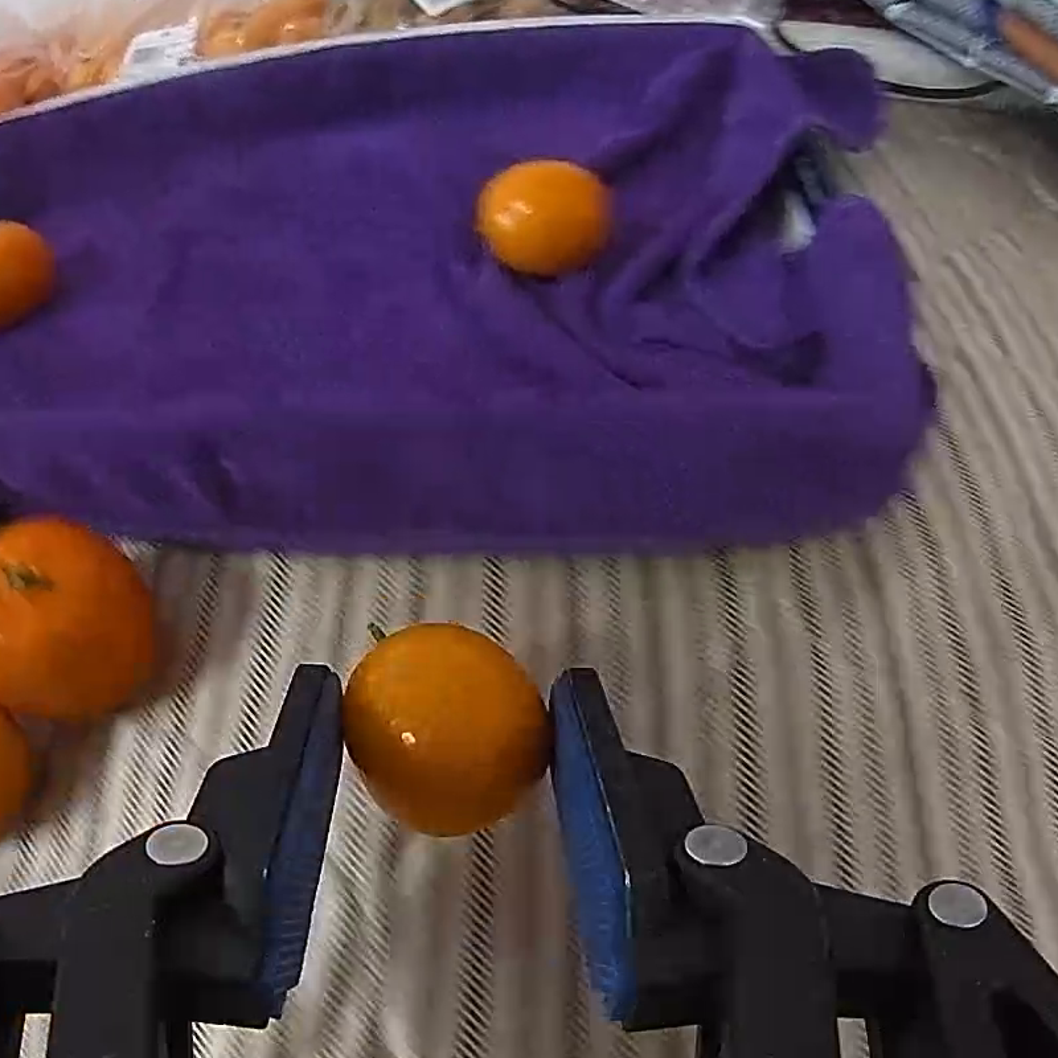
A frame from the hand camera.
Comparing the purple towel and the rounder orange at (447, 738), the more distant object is the purple towel.
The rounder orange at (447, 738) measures three centimetres across.
